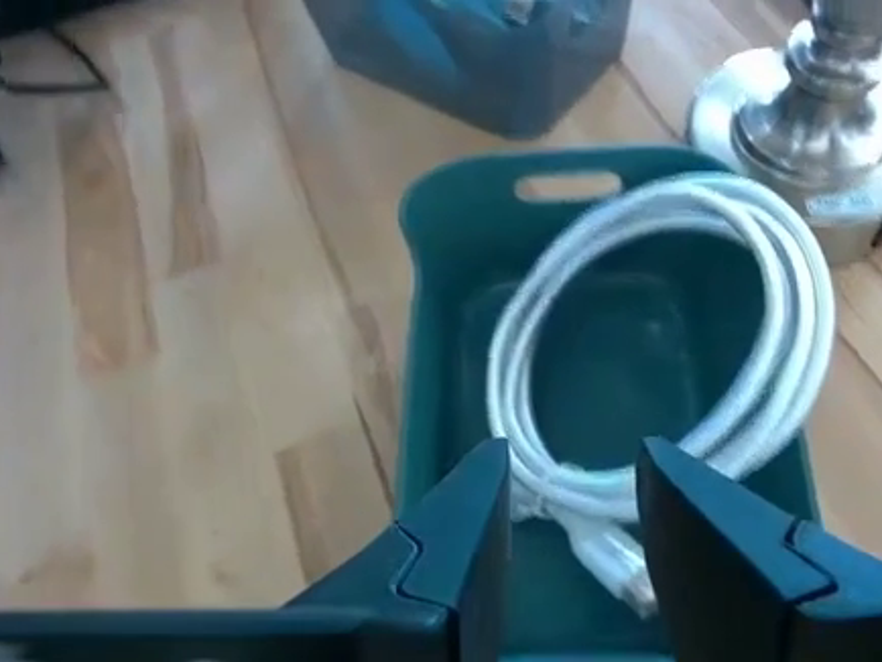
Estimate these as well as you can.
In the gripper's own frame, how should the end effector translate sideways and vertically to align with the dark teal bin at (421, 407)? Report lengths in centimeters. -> To line the gripper up with the dark teal bin at (421, 407) in its own frame, it should move 5.3 centimeters to the left and 5.6 centimeters down.
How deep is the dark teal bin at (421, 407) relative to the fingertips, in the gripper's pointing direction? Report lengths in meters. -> 0.152 meters.
